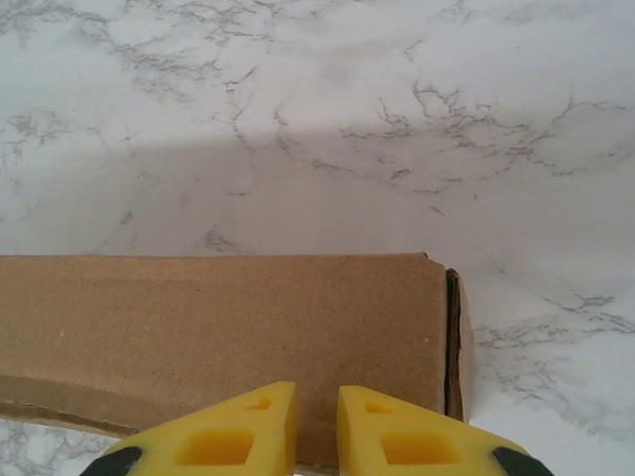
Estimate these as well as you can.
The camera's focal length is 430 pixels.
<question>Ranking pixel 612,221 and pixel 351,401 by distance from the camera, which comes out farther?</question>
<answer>pixel 612,221</answer>
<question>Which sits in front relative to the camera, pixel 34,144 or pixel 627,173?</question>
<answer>pixel 627,173</answer>
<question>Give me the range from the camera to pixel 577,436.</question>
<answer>21.9 cm</answer>
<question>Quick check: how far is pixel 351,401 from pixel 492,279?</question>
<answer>19.1 cm</answer>
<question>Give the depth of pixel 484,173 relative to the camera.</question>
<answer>25.9 cm</answer>
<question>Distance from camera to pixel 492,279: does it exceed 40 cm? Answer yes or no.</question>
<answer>no</answer>
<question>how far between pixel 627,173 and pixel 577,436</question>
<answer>14.3 cm</answer>
